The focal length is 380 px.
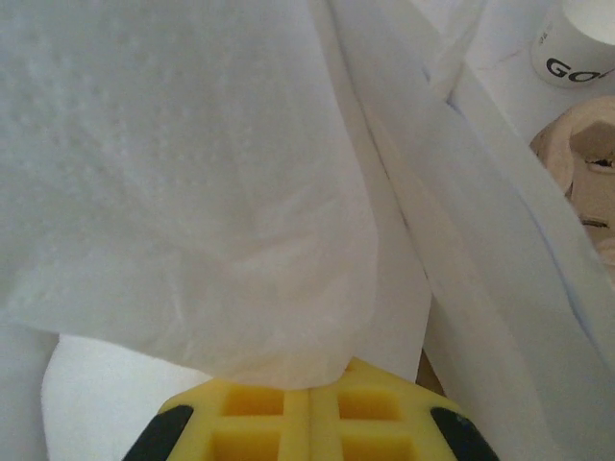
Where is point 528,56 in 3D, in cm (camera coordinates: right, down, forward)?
(18.8, -14.7, 31.5)

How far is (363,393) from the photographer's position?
0.071 metres

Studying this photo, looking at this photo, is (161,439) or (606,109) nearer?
(161,439)

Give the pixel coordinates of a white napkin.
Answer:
[193, 192]

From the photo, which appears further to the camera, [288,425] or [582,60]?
[582,60]

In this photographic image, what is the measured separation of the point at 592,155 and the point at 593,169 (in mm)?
11

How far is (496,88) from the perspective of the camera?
31.6 cm

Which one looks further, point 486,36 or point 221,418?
point 486,36

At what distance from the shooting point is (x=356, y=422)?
0.060m

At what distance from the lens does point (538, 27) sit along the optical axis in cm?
31.6

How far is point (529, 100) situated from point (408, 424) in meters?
0.333

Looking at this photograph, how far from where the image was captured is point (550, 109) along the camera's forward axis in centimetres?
30.7

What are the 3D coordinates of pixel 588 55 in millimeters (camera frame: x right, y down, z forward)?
(196, -122, 260)

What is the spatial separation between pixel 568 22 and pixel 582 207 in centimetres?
12.6

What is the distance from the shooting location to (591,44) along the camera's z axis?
0.819ft

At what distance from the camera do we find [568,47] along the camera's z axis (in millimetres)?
266

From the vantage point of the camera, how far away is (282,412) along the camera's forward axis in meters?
0.067

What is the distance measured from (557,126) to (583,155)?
0.042m
